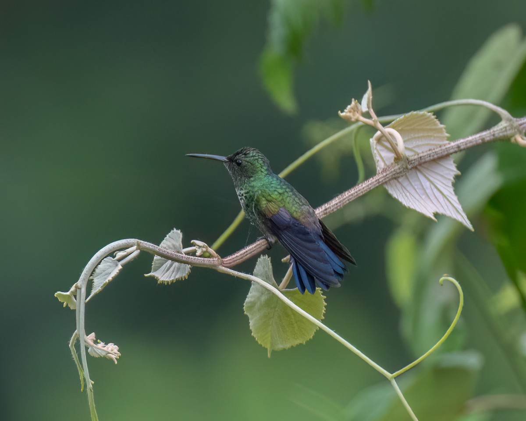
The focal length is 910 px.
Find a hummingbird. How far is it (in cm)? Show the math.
Location: (286, 220)
Edges: (232, 153), (339, 284)
Size in the image = √((339 − 232)² + (284 − 153)²) = 169 px
Actual size ≈ 6.9 cm
Distance from the camera = focal length × actual size ÷ size in the image = 910 × 6.9 ÷ 169 = 37.2 cm
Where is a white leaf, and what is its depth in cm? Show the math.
Location: (424, 176)
Edges: (398, 118), (471, 230)
Size in the image = √((471 − 398)² + (230 − 118)²) = 134 px
Actual size ≈ 5.9 cm
Distance from the camera = focal length × actual size ÷ size in the image = 910 × 5.9 ÷ 134 = 40.1 cm
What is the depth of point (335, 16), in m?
0.490
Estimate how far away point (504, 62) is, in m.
0.547
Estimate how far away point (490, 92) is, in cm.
54.9
